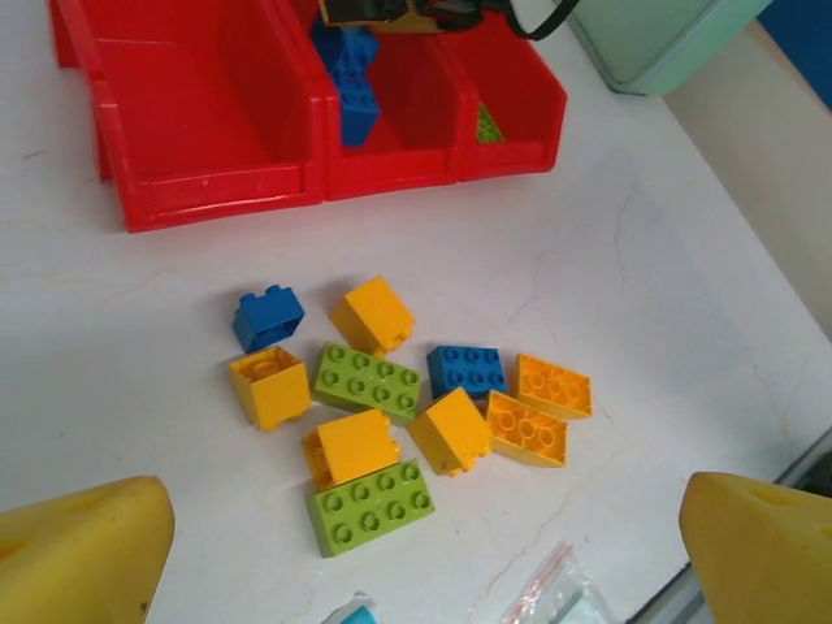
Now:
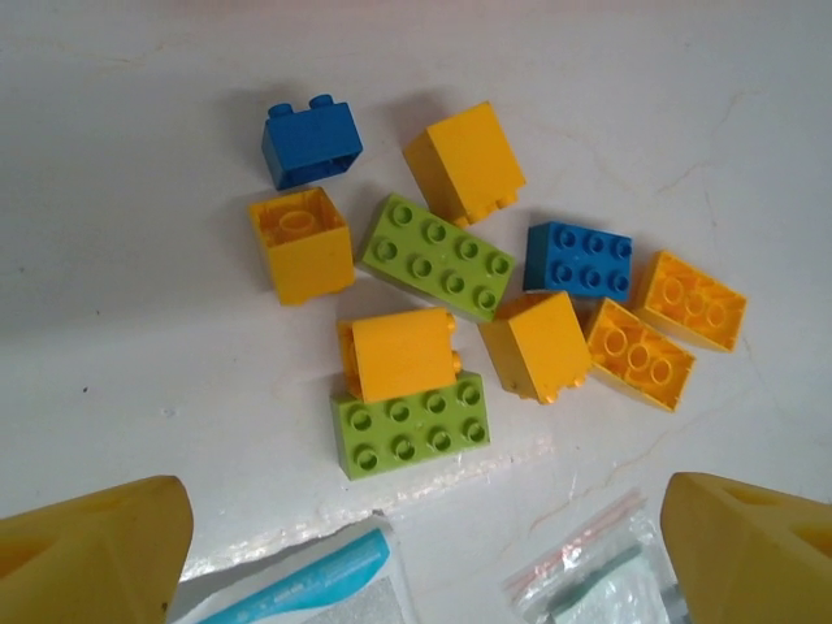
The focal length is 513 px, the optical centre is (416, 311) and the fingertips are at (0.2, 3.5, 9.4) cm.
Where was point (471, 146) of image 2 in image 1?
[375, 302]
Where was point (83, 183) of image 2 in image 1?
[106, 366]
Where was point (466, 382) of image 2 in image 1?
[406, 464]
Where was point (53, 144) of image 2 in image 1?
[85, 343]
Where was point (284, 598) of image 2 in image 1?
out of view
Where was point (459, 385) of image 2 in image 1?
[402, 467]
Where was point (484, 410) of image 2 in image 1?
[424, 483]
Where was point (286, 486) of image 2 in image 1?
[281, 583]
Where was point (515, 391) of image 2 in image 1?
[444, 472]
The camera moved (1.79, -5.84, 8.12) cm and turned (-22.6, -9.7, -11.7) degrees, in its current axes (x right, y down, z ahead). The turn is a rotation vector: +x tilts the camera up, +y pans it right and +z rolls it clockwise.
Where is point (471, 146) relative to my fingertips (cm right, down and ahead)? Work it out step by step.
Match in image 1: (375, 302)
Lens distortion: small
With the camera's turn undone = (375, 302) rotated by (22.6, 9.7, 11.7) degrees = (488, 88)
Shift in y = 88 - 146 = -58 px
Pixels from centre = 88 - 311 = -223 px
Depth = (focal length * move down - pixels from centre * move ahead) / shift = (513 * (-5.84) - (-223) * 8.12) / (-58) = (-2995.92 - (-1810.76)) / (-58) = -1185.16 / (-58) = 20.4 cm
Right of the camera = (x - centre x) * depth / focal length = (471 - 416) * 20.4 / 513 = 2.2 cm
Down from the camera = (y - centre y) * depth / focal length = (146 - 311) * 20.4 / 513 = -6.6 cm
From the fingertips = (right, down, depth) - fingertips = (2.2, -6.6, 20.4) - (0.2, 3.5, 9.4) = (2.0, -10.1, 11.0) cm
Would the fingertips close on that exact spot? no
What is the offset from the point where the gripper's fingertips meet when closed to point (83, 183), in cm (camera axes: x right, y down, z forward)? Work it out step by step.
Match in image 1: (106, 366)
Lens distortion: small
With the camera's turn undone = (106, 366) rotated by (22.6, 9.7, 11.7) degrees = (217, 109)
Shift in x = 217 - 83 = 134 px
Pixels from centre = 217 - 416 = -199 px
Depth = (focal length * move right - pixels from centre * move ahead) / shift = (513 * 1.79 - (-199) * 8.12) / 134 = (918.27 - (-1615.88)) / 134 = 2534.15 / 134 = 18.9 cm
Right of the camera: about -12.4 cm
Down from the camera: about -4.8 cm
From the fingertips = (right, down, depth) - fingertips = (-12.4, -4.8, 18.9) - (0.2, 3.5, 9.4) = (-12.6, -8.3, 9.5) cm
Would the fingertips close on that exact spot? no
